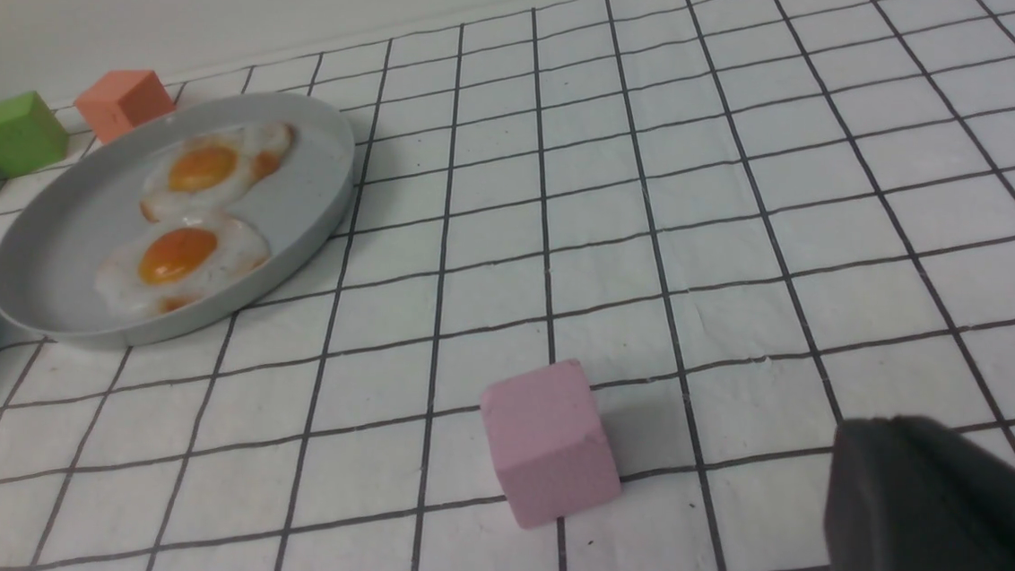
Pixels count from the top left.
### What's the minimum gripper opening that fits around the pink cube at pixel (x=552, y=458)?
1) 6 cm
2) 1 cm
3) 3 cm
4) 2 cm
3) 3 cm

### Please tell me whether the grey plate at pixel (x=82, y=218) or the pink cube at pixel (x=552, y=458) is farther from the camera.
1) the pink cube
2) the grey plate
2) the grey plate

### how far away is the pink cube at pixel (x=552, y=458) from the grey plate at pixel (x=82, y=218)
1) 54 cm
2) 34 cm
2) 34 cm

